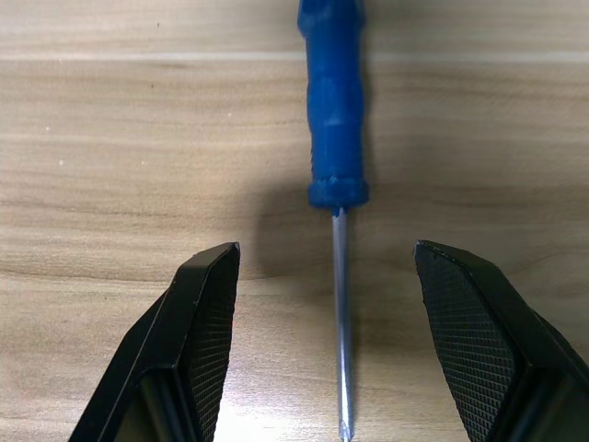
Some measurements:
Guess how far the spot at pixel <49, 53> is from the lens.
~13.6 cm
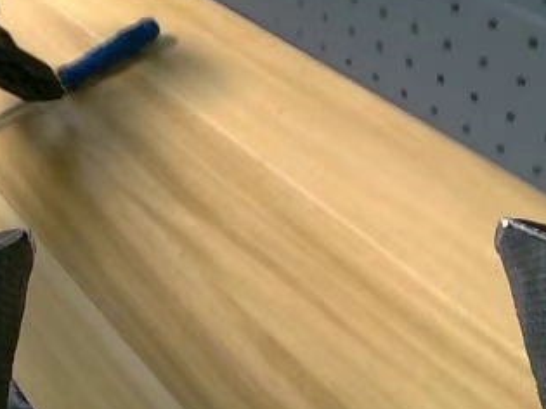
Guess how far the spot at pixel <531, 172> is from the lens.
~40.3 cm
